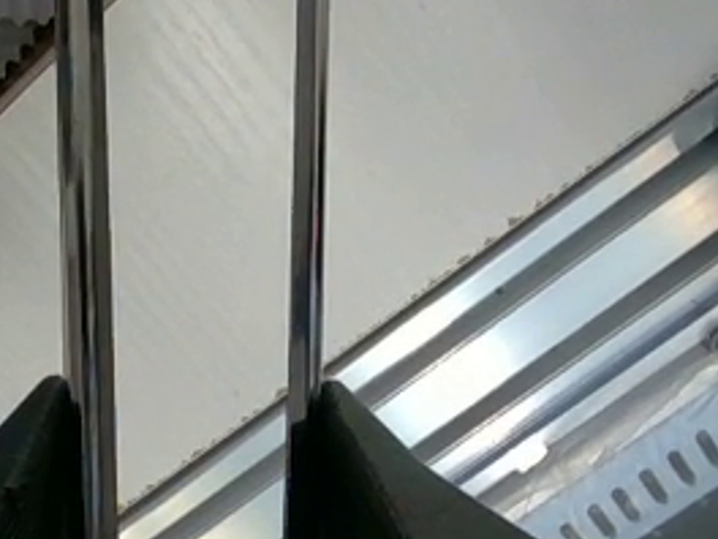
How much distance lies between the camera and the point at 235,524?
0.337 metres

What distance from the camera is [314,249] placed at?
30.1 cm

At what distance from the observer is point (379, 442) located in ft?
0.396

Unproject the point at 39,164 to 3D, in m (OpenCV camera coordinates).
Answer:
(-0.083, -0.027, 0.271)

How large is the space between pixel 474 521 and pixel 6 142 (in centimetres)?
20.5

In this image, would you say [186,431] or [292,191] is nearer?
[292,191]

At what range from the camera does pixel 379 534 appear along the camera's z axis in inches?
3.71

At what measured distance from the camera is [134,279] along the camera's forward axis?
0.959ft

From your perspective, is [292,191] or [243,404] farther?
[243,404]

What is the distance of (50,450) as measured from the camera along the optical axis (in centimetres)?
11.5

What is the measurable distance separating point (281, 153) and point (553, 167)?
0.262ft

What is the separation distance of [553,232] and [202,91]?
0.373ft

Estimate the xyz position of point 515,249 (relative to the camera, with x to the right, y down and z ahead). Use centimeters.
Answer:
(4.5, -0.6, 32.2)

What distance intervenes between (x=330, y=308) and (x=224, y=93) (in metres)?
0.073

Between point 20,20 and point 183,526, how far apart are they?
17.2 centimetres

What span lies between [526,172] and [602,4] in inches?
1.95

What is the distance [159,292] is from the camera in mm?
296

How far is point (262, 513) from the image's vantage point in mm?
338

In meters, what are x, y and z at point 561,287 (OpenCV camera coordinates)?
(0.060, 0.005, 0.332)

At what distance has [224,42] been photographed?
0.893ft
